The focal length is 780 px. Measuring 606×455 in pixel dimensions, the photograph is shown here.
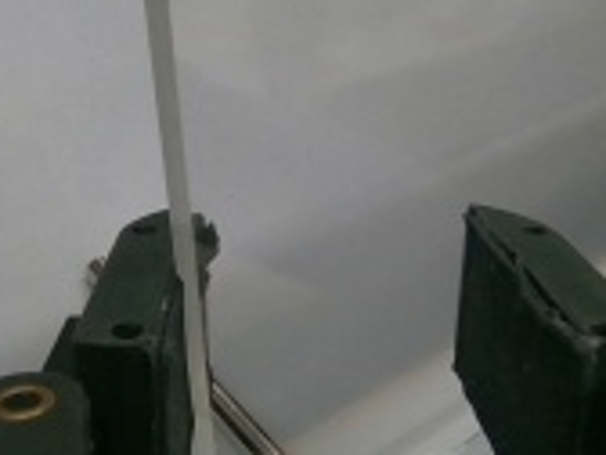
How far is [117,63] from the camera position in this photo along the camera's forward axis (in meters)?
0.19

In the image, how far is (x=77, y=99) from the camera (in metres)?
0.18

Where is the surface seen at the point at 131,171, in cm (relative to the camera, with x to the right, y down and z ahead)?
(-3.8, -1.2, 17.2)

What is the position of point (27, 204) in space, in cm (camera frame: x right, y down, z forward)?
(-5.8, -0.5, 16.0)

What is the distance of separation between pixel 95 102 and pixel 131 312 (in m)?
0.11

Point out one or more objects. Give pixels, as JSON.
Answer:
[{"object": "metal pin", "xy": [261, 453]}]

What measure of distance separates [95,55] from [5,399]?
0.14 meters

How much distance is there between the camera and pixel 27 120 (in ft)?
0.57

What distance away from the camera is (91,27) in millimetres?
195

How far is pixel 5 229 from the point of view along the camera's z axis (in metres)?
0.15

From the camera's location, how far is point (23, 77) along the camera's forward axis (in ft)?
0.59

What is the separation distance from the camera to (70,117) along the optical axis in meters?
0.18

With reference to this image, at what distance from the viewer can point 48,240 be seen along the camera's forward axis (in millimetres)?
156
